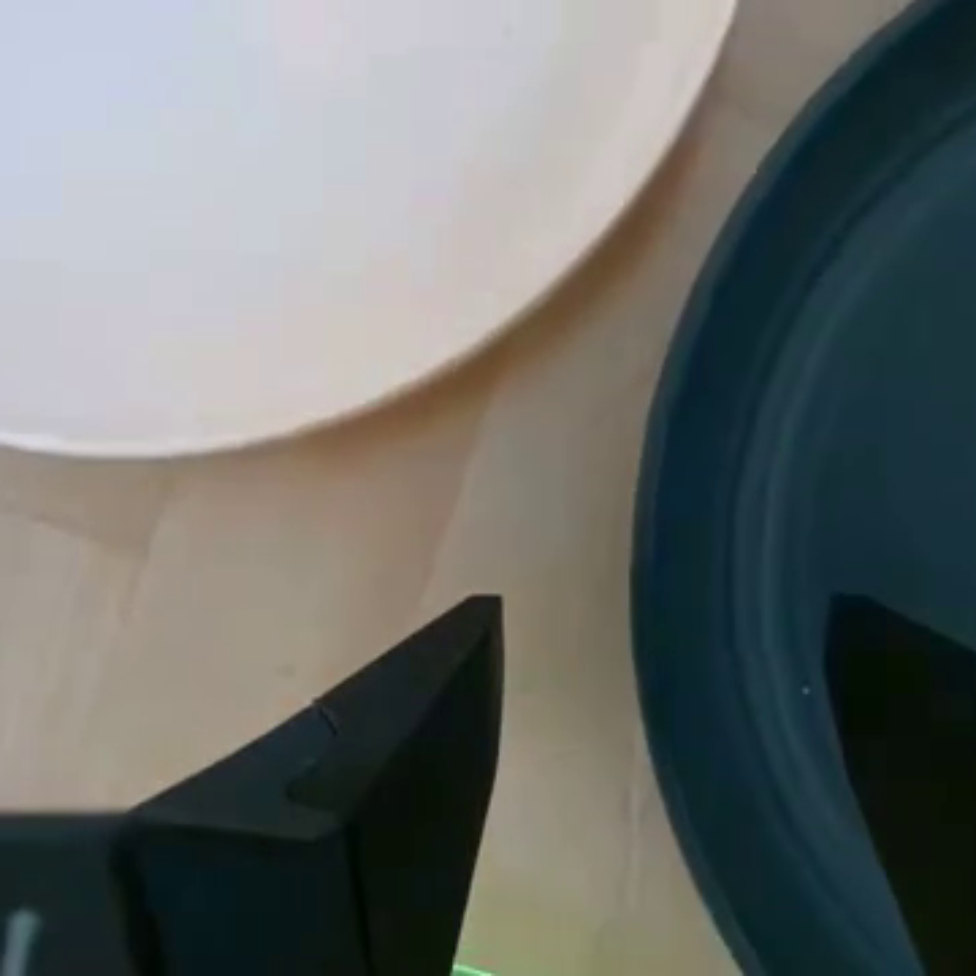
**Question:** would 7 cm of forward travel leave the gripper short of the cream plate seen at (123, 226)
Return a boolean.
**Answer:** false

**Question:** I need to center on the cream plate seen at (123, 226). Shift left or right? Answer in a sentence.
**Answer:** In this image, the cream plate seen at (123, 226) sits on the gripper's left.

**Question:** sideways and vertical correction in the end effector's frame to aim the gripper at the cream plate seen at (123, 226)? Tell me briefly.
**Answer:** Shift 8.6 cm to the left and 4.8 cm up.

